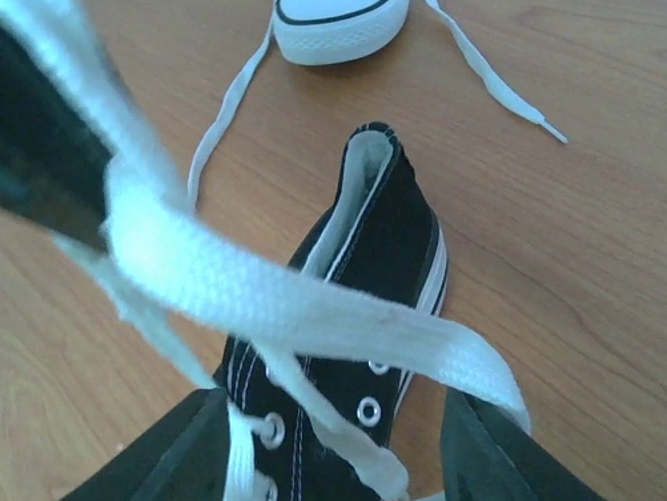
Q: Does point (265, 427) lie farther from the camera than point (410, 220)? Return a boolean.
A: False
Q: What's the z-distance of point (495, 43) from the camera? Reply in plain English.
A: It's roughly 33.2 cm from the lens.
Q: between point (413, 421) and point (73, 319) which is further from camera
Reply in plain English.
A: Point (73, 319) is the farther one.
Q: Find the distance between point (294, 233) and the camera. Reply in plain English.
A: Depth: 27.0 cm.
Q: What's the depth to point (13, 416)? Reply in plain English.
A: Its depth is about 23.6 cm.
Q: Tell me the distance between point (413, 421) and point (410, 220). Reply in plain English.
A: Estimated: 7.8 cm.
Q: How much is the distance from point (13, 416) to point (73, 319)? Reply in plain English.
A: Approximately 5.1 cm.
